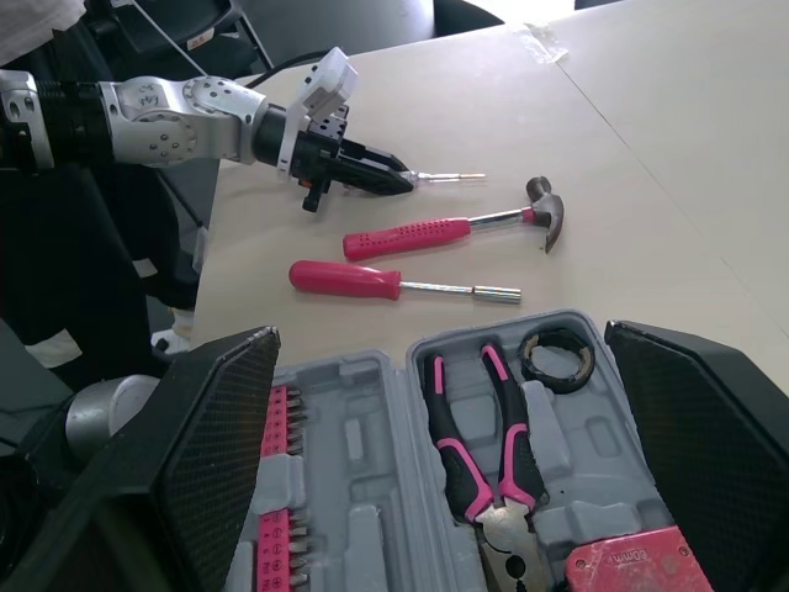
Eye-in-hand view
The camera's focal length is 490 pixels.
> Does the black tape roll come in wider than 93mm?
no
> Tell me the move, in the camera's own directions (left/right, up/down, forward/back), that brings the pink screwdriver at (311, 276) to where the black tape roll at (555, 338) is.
165mm to the right, then 42mm down, then 77mm back
